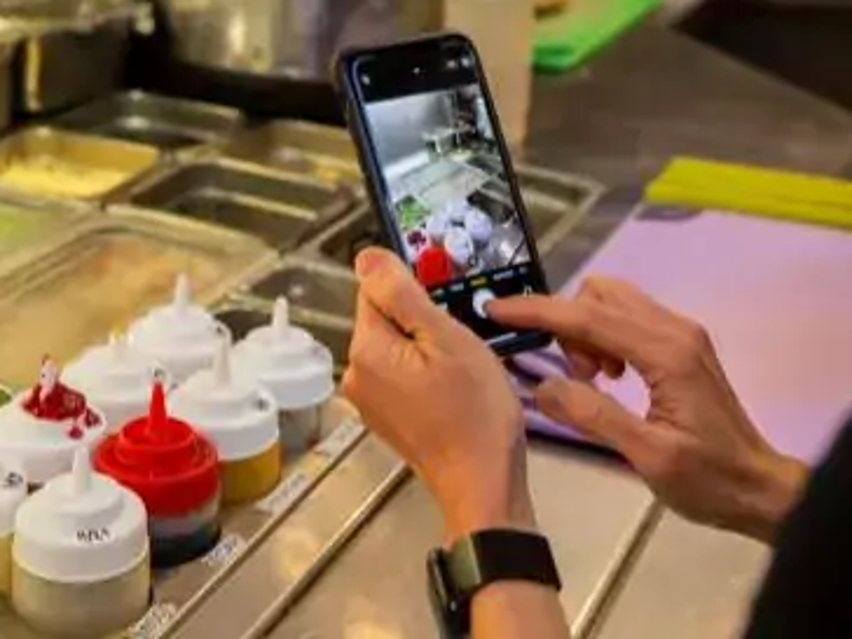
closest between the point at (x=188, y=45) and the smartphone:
The smartphone.
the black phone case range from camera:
1.4 m.
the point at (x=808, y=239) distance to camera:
1.8 m.
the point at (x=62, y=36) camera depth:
1.9 m.
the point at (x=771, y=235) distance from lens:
1.8 m.
